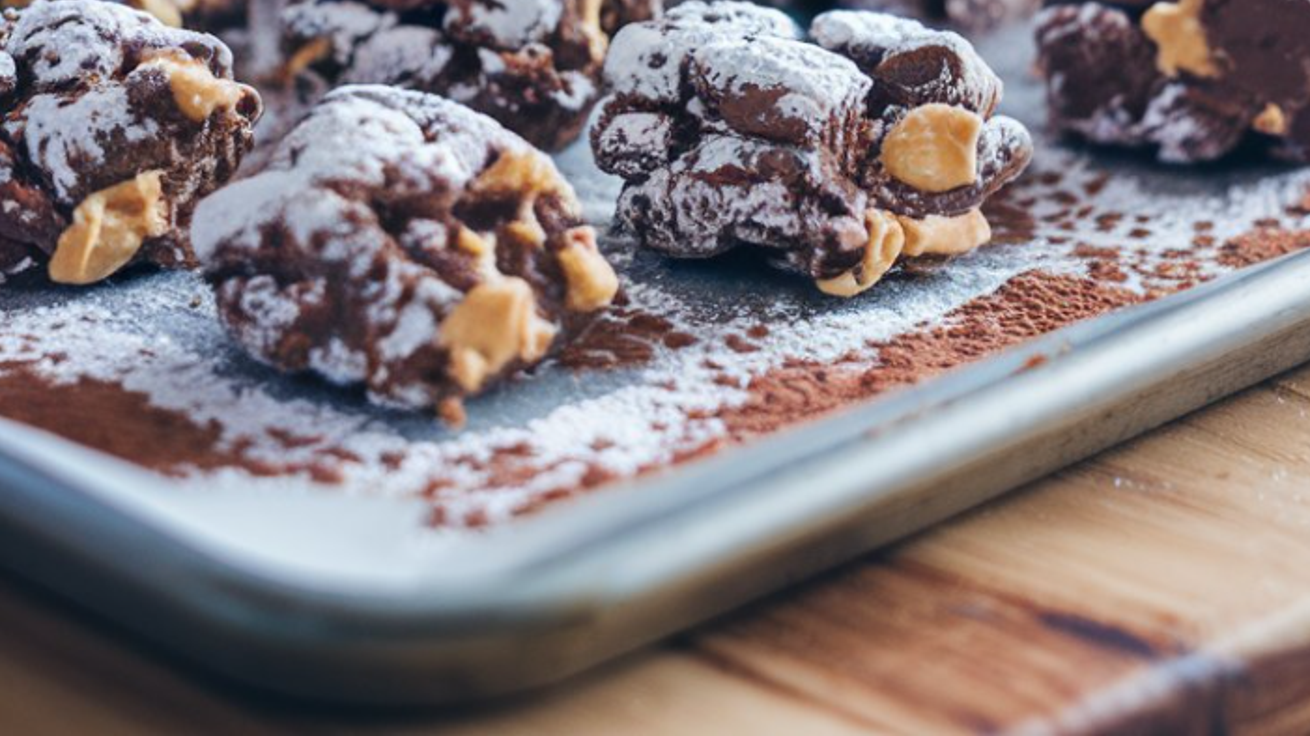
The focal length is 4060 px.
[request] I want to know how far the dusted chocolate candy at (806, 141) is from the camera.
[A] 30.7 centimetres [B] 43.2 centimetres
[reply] B
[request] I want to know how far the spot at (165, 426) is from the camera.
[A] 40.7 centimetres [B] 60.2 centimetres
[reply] A
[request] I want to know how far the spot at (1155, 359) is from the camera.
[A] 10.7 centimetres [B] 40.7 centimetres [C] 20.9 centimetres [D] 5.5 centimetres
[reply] B
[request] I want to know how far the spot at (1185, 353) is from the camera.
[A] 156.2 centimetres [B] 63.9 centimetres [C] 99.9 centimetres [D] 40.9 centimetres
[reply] D
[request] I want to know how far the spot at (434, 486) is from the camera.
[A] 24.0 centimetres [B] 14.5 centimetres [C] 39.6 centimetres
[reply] C
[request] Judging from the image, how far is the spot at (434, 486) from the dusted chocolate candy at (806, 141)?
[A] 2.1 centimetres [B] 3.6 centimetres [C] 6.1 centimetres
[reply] C
